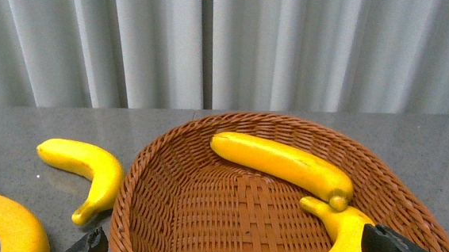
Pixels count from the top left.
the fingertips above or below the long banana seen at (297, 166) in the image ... below
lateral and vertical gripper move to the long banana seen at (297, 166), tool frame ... 10.1 centimetres right / 11.2 centimetres down
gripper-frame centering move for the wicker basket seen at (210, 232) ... 0.3 centimetres right / 15.0 centimetres down
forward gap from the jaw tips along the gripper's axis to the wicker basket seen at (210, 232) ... 16.4 centimetres
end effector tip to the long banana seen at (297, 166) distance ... 27.6 centimetres
